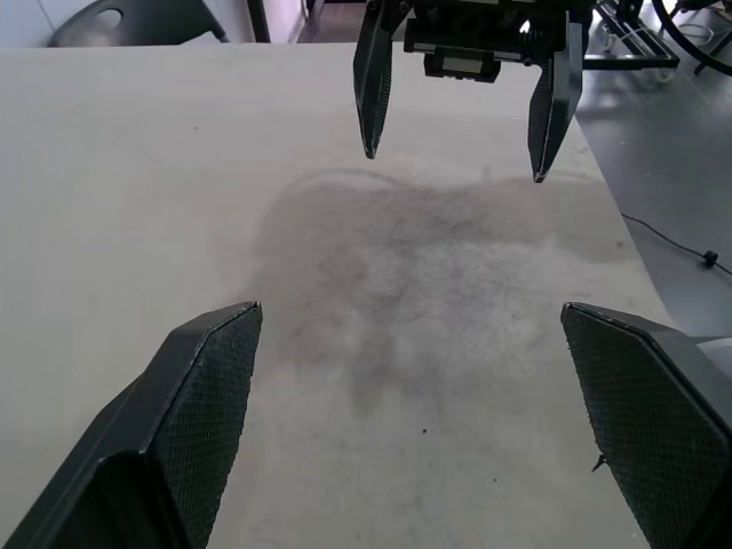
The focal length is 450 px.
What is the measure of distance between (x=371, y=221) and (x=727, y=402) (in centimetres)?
28.3

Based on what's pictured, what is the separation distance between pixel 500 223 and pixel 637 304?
10.3 cm

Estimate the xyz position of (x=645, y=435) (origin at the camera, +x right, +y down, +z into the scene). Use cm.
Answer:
(4.6, 2.6, 7.3)

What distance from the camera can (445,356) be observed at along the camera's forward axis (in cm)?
25.9

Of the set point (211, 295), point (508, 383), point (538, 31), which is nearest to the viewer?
point (538, 31)

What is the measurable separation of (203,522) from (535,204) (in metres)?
0.32

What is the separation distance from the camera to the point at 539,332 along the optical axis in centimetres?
26.6

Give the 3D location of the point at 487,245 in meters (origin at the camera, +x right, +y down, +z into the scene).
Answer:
(0.084, -0.022, 0.313)

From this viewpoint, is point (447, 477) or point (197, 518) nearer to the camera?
point (197, 518)

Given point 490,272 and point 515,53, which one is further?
point 490,272

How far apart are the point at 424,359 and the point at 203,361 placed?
7.82 inches

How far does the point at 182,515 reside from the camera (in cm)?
6.3

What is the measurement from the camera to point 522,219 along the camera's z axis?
0.33m

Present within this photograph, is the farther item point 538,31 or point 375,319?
point 375,319

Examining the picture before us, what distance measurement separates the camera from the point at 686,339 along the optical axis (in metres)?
0.07

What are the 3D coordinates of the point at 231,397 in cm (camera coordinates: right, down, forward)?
(-2.5, 2.3, 8.5)

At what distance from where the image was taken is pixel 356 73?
21.0 cm

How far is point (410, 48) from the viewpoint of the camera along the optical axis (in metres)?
0.21

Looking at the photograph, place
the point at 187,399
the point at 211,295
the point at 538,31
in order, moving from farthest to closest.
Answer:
the point at 211,295 > the point at 538,31 > the point at 187,399

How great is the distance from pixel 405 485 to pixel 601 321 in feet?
0.52

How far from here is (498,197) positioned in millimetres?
343

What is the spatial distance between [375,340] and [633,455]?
197mm

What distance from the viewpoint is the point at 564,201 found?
336mm
